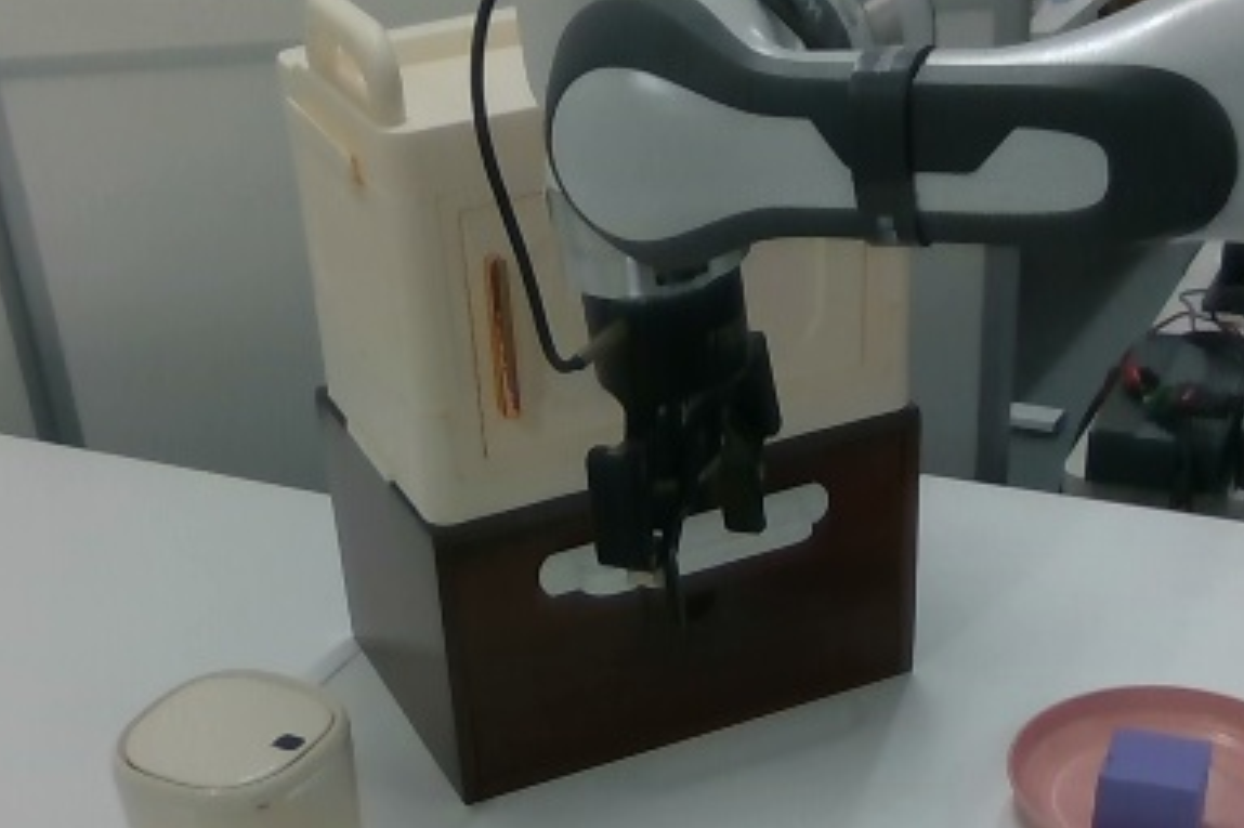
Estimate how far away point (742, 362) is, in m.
0.92
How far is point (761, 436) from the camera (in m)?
1.01
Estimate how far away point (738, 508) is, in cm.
102.9
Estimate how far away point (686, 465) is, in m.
0.94
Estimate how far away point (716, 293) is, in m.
0.90
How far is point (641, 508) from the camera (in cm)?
91.3
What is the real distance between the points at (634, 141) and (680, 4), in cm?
5.3
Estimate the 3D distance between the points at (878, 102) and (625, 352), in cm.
25.0
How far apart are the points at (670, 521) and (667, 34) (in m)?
0.28
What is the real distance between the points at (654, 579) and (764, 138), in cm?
28.9
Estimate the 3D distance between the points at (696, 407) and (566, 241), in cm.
10.7
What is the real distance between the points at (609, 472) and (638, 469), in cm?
1.5
